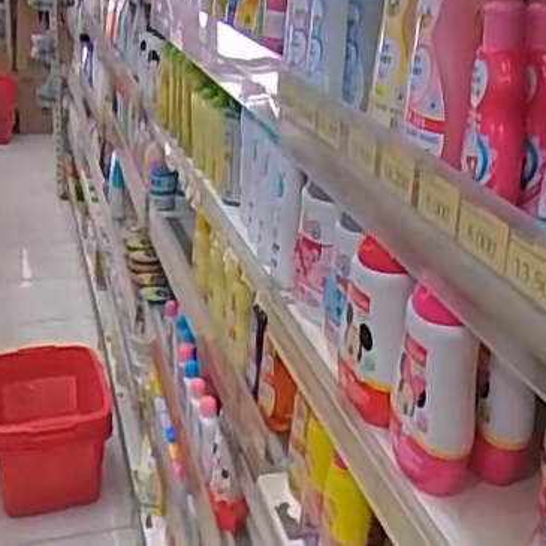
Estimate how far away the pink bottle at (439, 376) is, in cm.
59.7
